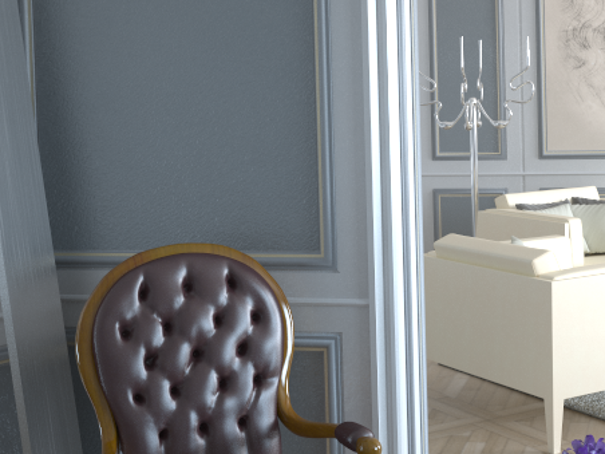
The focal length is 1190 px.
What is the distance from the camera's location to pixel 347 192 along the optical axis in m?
2.87

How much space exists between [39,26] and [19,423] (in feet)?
3.21

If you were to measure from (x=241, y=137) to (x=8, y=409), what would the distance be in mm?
815

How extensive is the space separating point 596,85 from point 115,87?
12.4 feet

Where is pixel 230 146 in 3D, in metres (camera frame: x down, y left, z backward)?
(-0.20, 0.17, -2.94)

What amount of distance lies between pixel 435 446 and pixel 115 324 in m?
1.57

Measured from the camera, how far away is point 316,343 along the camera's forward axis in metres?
2.92

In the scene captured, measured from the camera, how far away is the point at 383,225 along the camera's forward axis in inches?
113

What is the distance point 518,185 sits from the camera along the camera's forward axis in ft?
20.9

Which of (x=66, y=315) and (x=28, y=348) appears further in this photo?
(x=66, y=315)

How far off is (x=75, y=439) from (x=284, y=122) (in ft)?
3.04

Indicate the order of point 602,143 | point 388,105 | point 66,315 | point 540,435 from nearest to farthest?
point 388,105 < point 66,315 < point 540,435 < point 602,143

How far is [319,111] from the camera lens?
2855mm

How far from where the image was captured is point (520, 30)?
20.5 feet

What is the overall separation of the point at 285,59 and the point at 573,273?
1.43 metres

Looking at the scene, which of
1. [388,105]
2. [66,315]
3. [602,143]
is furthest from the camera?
[602,143]

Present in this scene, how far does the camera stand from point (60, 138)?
10.1 feet

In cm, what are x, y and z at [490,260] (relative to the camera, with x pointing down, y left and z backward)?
(12, -64, -404)

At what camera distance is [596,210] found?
5.69 metres

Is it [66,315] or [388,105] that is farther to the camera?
[66,315]

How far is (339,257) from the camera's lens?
114 inches

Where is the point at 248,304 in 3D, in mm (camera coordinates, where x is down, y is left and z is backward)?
(177, 123, -2793)
